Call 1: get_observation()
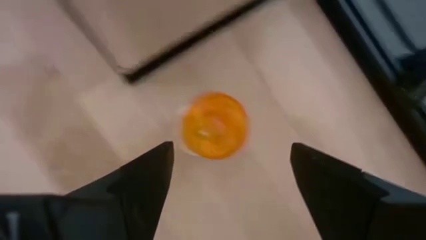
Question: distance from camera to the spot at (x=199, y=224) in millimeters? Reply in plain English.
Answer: 170 mm from the camera.

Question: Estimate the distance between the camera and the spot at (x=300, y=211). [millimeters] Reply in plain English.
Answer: It's roughly 186 mm from the lens.

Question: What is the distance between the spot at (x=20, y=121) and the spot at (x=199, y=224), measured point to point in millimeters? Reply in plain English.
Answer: 160 mm or so.

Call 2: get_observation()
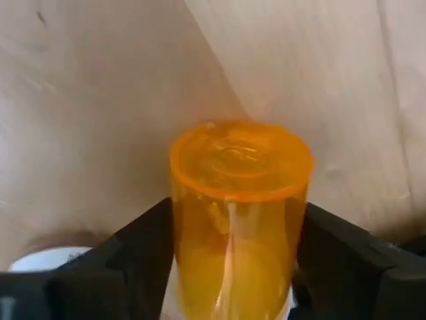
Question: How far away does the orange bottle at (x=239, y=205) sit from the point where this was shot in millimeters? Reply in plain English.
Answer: I'd estimate 78 mm.

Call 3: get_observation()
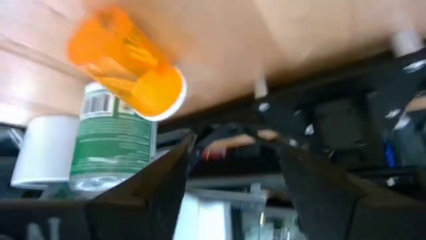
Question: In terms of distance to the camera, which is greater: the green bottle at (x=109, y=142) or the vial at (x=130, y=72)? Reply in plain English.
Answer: the green bottle

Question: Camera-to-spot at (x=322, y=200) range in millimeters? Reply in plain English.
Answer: I'd say 69 mm.

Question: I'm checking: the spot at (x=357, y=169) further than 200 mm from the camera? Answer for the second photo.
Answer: no

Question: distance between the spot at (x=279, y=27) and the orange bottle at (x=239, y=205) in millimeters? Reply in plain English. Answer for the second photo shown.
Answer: It's about 51 mm.

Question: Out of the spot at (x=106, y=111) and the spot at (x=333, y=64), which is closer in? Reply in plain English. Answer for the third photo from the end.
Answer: Looks like the spot at (x=106, y=111).

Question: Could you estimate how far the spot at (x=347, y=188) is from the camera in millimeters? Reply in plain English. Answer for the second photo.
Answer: The depth is 127 mm.

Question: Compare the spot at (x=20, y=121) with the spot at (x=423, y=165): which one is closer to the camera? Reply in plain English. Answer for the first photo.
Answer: It looks like the spot at (x=20, y=121) is nearer.

